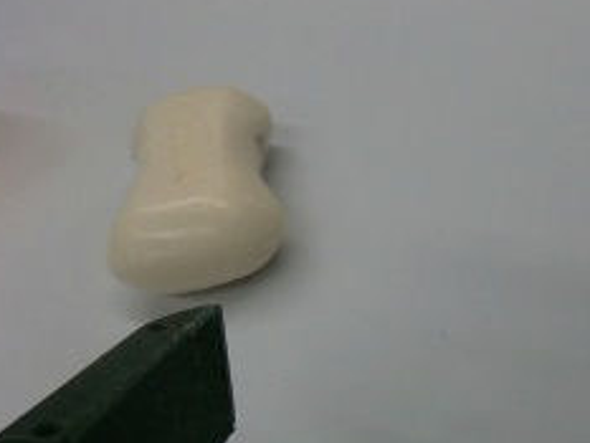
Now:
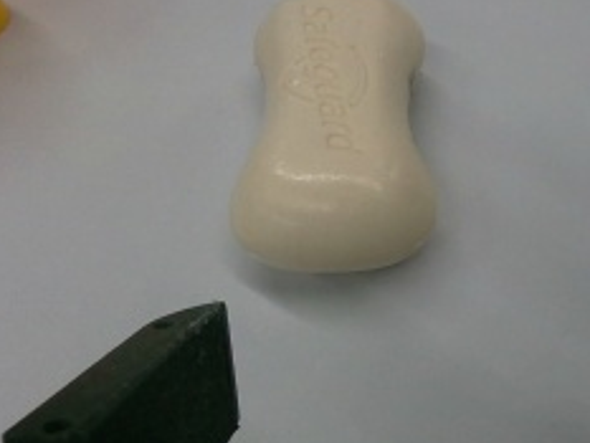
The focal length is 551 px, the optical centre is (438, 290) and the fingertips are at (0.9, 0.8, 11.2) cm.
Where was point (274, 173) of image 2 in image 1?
[138, 211]
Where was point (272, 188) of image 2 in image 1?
[137, 222]
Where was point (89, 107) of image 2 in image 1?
[0, 227]
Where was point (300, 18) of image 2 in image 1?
[159, 111]
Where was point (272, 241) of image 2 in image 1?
[141, 264]
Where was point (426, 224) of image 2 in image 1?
[273, 232]
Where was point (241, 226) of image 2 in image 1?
[116, 260]
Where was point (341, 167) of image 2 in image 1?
[189, 194]
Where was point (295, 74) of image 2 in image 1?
[154, 145]
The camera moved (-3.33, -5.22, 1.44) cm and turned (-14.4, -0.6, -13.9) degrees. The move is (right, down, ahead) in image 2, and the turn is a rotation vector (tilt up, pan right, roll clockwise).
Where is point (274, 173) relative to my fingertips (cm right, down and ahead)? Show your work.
Match in image 1: (138, 211)
Lens distortion: small
Without the rotation = (138, 211) rotated by (14.4, 0.6, 13.9) degrees = (167, -15)
Disparity in y = -15 - 173 = -188 px
Pixels from centre = -15 - 290 = -305 px
Depth = (focal length · move down - pixels from centre · move ahead) / disparity = (551 · (-5.22) - (-305) · 1.44) / (-188) = (-2876.22 - (-439.2)) / (-188) = -2437.02 / (-188) = 13.0 cm
Right of the camera = (x - centre x) · depth / focal length = (274 - 438) · 13.0 / 551 = -3.9 cm
Down from the camera = (y - centre y) · depth / focal length = (173 - 290) · 13.0 / 551 = -2.8 cm
Offset = (right, down, depth) - fingertips = (-3.9, -2.8, 13.0) - (0.9, 0.8, 11.2) = (-4.8, -3.6, 1.8) cm
Between the fingers? no
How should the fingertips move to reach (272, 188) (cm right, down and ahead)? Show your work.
Match in image 1: (137, 222)
Lens distortion: small
Without the rotation = (137, 222) rotated by (14.4, 0.6, 13.9) degrees = (164, -2)
Disparity in y = -2 - 188 = -190 px
Pixels from centre = -2 - 290 = -292 px
Depth = (focal length · move down - pixels from centre · move ahead) / disparity = (551 · (-5.22) - (-292) · 1.44) / (-190) = (-2876.22 - (-420.48)) / (-190) = -2455.74 / (-190) = 12.9 cm
Right of the camera = (x - centre x) · depth / focal length = (272 - 438) · 12.9 / 551 = -3.9 cm
Down from the camera = (y - centre y) · depth / focal length = (188 - 290) · 12.9 / 551 = -2.4 cm
Offset = (right, down, depth) - fingertips = (-3.9, -2.4, 12.9) - (0.9, 0.8, 11.2) = (-4.8, -3.2, 1.7) cm
Between the fingers? no
